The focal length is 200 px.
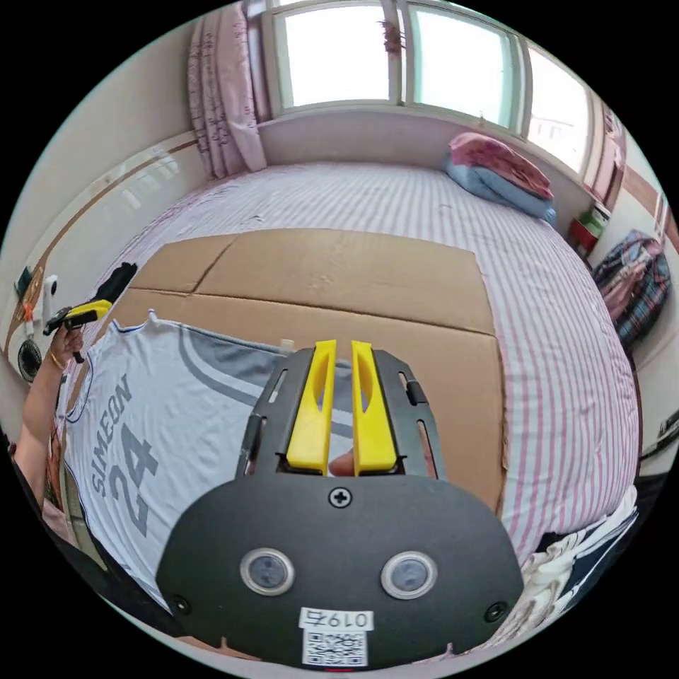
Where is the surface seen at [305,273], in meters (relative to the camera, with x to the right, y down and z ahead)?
(-0.078, -0.167, 0.450)

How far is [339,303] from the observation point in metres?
0.40

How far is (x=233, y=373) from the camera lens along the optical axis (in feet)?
1.08

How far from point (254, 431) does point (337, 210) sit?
0.82 meters

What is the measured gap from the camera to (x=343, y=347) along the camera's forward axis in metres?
0.34

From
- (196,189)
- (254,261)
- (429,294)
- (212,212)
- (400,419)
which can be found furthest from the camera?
(196,189)

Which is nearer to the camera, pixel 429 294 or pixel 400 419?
pixel 400 419

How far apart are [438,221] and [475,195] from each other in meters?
0.62

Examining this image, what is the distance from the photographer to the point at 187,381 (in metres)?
0.32

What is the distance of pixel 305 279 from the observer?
439mm

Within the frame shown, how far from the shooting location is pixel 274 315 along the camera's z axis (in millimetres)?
394

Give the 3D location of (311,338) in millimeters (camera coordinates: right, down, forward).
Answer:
(-50, -10, 356)

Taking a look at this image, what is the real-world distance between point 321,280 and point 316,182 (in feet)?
2.98

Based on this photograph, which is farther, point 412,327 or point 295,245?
point 295,245

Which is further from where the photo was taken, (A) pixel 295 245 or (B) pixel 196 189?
(B) pixel 196 189

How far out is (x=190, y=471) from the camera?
0.775 ft

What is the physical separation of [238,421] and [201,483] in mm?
132

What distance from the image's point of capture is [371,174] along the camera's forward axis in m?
0.95

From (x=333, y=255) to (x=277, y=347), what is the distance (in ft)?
0.92

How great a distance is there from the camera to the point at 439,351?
322 millimetres

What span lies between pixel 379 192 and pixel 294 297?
0.76 meters

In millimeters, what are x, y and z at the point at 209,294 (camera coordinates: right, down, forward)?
(-347, -132, 457)

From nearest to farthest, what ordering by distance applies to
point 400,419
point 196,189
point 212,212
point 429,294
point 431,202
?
point 400,419 < point 429,294 < point 431,202 < point 212,212 < point 196,189
